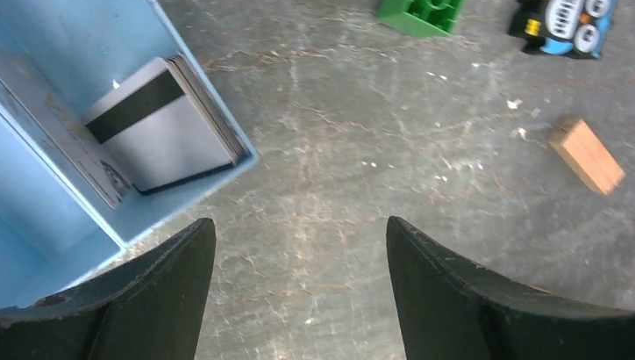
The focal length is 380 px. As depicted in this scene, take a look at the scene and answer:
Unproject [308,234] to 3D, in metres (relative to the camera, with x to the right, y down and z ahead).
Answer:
(-0.007, 0.039, 0.274)

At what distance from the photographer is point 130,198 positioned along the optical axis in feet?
0.653

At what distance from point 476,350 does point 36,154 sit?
166mm

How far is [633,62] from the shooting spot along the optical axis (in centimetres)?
30.8

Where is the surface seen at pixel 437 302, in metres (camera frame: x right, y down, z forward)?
(0.029, 0.030, 0.093)

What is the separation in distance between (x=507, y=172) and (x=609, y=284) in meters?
0.188

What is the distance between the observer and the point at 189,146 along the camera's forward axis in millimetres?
178

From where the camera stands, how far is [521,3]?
0.264 meters

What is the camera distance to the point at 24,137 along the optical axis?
14.4cm

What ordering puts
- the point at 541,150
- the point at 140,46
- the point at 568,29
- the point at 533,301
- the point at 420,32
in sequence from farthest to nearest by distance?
the point at 541,150, the point at 568,29, the point at 420,32, the point at 140,46, the point at 533,301

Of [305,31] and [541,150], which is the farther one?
[541,150]

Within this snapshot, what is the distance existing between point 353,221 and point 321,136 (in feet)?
0.226

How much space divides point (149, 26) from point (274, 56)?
0.072 m

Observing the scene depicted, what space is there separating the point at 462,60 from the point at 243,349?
267 millimetres

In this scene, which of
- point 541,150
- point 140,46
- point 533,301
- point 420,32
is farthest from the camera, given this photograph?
point 541,150

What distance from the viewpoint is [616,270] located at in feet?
1.231

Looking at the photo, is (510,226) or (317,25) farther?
(510,226)

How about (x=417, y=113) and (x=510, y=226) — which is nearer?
(x=417, y=113)

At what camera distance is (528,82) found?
286 mm

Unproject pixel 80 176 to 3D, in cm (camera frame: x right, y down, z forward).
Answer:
(-10.5, -0.2, 16.3)

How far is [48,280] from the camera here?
19.9 centimetres

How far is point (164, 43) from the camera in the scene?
21.1cm

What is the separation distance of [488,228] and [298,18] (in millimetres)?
224
